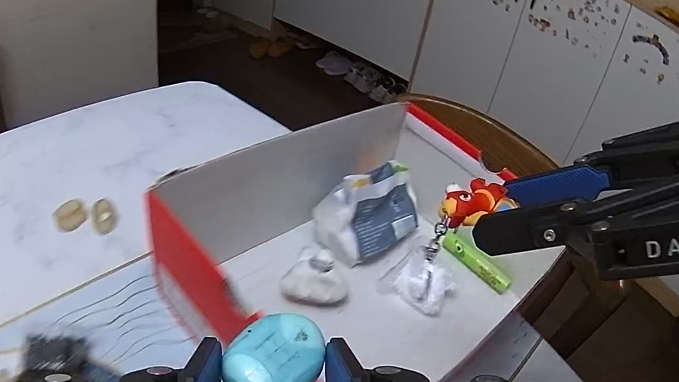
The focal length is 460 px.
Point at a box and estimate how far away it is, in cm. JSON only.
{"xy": [231, 221], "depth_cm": 37.7}
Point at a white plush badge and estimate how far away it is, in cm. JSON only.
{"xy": [313, 280], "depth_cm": 36.8}
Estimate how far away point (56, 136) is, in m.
0.521
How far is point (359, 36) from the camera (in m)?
2.149
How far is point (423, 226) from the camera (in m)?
0.468
